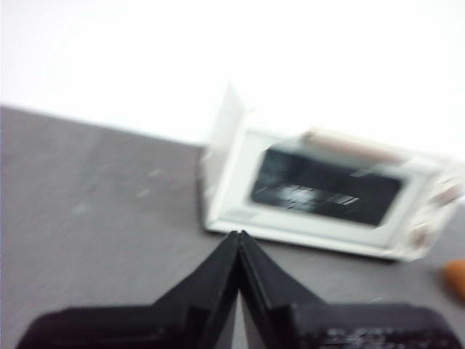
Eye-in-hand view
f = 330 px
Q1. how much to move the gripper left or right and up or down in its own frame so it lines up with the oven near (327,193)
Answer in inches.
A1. 4.8 to the right, 4.4 down

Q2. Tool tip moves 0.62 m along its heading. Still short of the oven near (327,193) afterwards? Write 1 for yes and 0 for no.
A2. 0

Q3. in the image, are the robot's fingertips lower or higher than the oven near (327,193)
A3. lower

